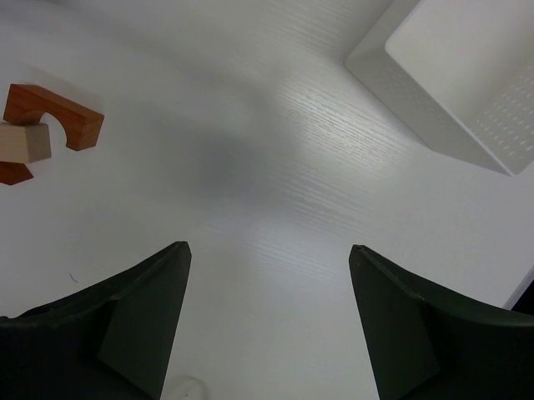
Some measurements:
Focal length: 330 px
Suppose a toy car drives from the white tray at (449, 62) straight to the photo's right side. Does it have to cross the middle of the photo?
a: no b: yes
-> a
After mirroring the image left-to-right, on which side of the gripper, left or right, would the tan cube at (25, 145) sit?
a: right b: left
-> a
